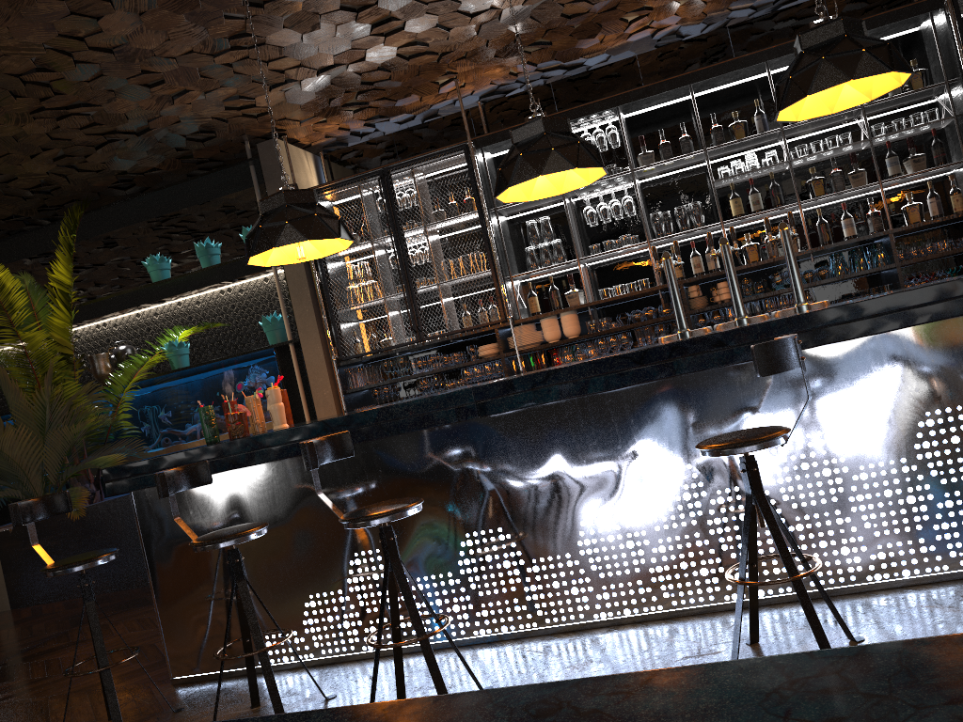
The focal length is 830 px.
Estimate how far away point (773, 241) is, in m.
6.359
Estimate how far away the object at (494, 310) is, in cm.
700.8
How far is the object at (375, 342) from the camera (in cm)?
727.6
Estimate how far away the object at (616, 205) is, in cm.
676.9
